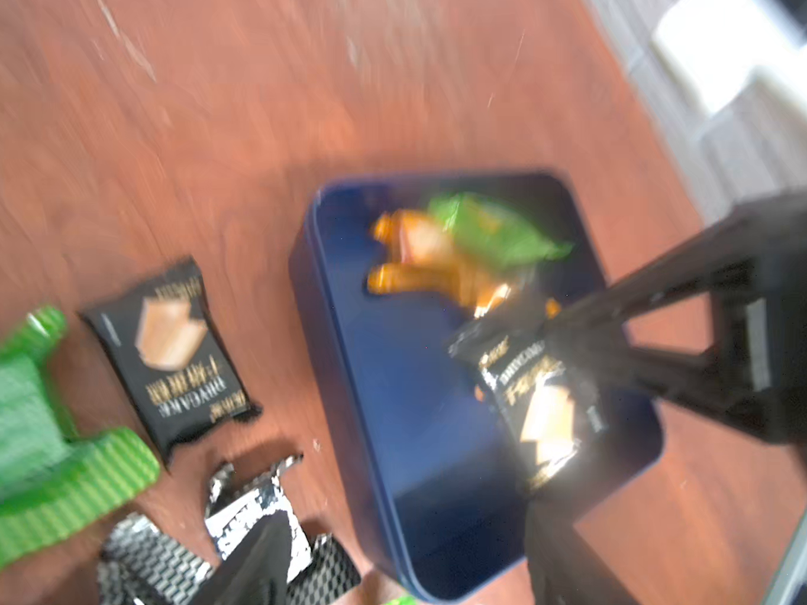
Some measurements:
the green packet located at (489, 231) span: 9 cm.
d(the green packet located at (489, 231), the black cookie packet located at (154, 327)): 19 cm.
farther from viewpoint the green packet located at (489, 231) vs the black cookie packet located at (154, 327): The green packet.
